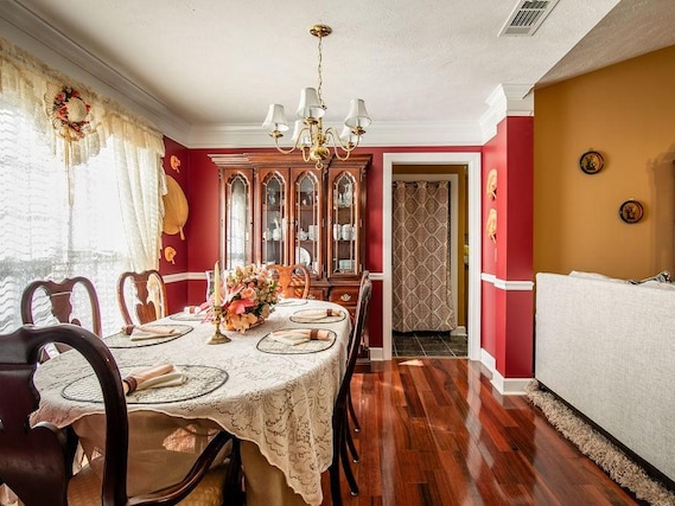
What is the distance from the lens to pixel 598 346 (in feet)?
7.48

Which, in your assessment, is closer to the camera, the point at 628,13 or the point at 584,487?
the point at 584,487

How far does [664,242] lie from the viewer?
327 centimetres

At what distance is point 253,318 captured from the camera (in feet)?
5.80

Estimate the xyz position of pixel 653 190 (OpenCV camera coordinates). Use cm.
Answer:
(279, -56, 328)

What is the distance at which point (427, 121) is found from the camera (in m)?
3.78

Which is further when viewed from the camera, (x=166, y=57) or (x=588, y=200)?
(x=588, y=200)

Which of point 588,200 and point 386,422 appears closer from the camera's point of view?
point 386,422

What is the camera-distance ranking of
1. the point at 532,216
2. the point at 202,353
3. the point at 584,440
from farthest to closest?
the point at 532,216 → the point at 584,440 → the point at 202,353

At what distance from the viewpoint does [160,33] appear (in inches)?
89.1

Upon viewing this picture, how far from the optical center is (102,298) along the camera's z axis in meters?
2.77

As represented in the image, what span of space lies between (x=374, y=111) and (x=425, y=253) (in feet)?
7.43

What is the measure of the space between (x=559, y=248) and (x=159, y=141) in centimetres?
370

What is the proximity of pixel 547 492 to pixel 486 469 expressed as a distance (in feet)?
0.96

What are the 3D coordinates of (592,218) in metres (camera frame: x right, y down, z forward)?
(2.30, -0.31, 3.35)

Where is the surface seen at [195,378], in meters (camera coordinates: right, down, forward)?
(-0.45, 0.40, 1.21)

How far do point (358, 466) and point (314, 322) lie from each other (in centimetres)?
82

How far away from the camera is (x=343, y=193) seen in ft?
12.5

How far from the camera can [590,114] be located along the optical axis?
3.35m

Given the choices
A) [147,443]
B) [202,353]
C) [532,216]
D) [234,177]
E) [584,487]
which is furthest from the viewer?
[234,177]

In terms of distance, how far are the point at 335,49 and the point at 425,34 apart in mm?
560

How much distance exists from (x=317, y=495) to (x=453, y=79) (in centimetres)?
280

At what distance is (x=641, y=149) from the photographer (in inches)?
130
